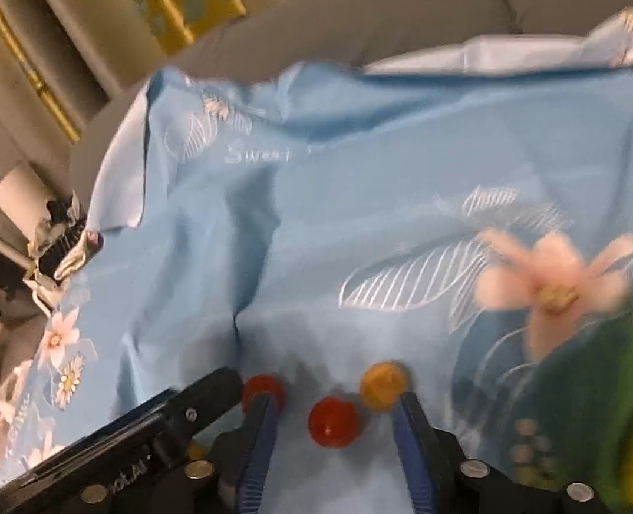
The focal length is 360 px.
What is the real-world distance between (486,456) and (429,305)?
0.088 m

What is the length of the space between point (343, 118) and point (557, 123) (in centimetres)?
24.3

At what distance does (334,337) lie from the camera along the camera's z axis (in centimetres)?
20.9

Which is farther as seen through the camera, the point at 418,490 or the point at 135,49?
the point at 135,49

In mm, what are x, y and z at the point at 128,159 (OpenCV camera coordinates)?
(-290, -159, 496)

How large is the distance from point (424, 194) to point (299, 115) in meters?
0.201

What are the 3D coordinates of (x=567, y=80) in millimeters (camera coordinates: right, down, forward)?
(290, -225, 320)

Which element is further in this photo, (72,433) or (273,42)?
(273,42)

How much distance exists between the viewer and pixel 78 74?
0.762m

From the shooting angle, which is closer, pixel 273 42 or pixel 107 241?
pixel 273 42

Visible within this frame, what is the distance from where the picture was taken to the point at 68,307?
442 millimetres

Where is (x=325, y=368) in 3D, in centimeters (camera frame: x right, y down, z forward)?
(0.5, 6.6, 20.7)

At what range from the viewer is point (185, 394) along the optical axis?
0.129 meters

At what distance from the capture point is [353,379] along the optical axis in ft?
0.644

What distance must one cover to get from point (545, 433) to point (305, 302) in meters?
0.153

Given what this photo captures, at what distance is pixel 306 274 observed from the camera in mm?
257

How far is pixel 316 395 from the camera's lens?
7.91 inches

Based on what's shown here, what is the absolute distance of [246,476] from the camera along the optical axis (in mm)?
73

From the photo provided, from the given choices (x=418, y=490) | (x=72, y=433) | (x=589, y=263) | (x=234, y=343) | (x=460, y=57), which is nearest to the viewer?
(x=418, y=490)

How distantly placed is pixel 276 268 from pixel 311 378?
0.105 m

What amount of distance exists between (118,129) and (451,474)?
1.893 ft

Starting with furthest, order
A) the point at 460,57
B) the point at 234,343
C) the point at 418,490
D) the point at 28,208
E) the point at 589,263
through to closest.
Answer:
the point at 28,208 → the point at 460,57 → the point at 234,343 → the point at 589,263 → the point at 418,490

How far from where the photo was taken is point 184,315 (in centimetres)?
27.4
